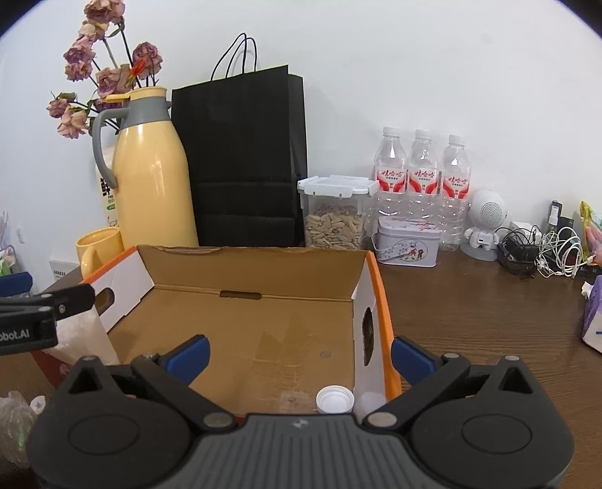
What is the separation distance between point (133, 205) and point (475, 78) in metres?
0.667

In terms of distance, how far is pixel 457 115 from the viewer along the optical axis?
42.1 centimetres

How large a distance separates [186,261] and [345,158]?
359mm

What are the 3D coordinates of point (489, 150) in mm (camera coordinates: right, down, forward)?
(378, -244, 433)

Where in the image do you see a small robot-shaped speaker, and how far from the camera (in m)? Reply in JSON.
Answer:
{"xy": [485, 222], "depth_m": 0.447}

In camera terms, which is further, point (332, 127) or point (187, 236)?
point (332, 127)

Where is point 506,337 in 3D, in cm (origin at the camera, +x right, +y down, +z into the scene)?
(25.1, 8.1, 26.9)

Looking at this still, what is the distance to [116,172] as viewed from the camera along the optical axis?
34.4cm

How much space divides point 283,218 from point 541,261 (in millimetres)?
535

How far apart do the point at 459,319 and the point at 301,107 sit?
43.1cm

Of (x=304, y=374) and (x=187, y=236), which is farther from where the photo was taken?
(x=187, y=236)

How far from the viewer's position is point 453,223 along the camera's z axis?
0.474m

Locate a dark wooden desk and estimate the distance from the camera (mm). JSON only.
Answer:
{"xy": [470, 301], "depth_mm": 343}

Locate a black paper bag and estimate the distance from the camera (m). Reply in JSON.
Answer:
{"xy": [244, 158], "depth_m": 0.452}

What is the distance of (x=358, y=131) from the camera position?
489mm

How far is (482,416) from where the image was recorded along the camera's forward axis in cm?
5.0

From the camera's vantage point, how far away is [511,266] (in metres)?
0.426

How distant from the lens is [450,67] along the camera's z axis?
378mm

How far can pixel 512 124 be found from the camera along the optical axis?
0.391 meters

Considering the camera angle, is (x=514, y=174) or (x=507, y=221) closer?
(x=514, y=174)
